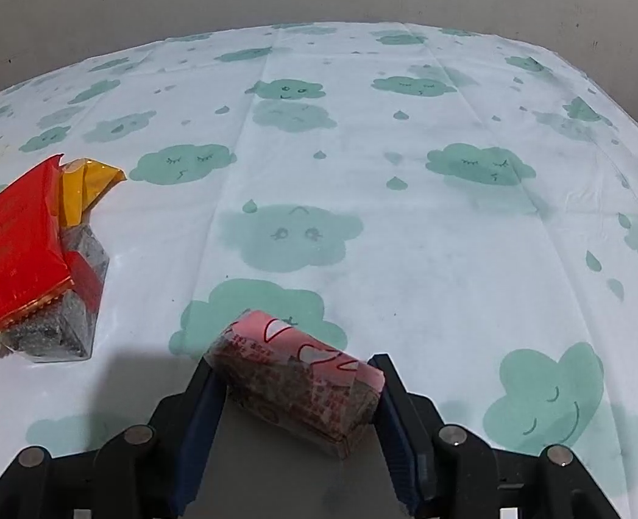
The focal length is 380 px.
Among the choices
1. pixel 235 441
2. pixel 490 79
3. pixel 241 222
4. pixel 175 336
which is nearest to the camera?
pixel 235 441

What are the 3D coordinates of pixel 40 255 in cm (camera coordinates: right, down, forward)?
(-10.9, -0.2, 11.8)

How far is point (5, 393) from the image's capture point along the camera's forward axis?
117mm

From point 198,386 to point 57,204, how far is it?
0.128 m

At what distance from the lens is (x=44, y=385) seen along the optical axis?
0.402ft

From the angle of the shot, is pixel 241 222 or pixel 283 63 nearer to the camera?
pixel 241 222

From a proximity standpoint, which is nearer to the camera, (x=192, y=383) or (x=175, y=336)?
(x=192, y=383)

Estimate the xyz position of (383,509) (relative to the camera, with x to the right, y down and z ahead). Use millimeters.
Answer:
(22, 78, 97)

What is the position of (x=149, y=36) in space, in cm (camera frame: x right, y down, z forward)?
(-53.6, -73.1, 97.0)

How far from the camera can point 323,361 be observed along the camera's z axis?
9.7 cm

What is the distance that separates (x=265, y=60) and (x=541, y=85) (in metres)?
0.291

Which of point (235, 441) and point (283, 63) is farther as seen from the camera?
point (283, 63)

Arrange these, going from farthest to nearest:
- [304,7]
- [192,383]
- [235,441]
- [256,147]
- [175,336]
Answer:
[304,7] → [256,147] → [175,336] → [235,441] → [192,383]

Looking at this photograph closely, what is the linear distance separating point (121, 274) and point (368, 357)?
4.72 inches

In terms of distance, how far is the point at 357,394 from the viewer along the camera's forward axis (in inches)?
3.58

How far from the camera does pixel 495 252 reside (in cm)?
16.6

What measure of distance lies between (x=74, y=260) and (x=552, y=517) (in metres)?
0.175

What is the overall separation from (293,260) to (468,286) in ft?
0.255

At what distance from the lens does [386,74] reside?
1.015ft

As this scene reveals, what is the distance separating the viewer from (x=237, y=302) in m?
0.151

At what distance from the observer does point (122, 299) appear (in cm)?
15.3

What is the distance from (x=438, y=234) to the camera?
0.174m

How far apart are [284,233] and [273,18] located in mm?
1071
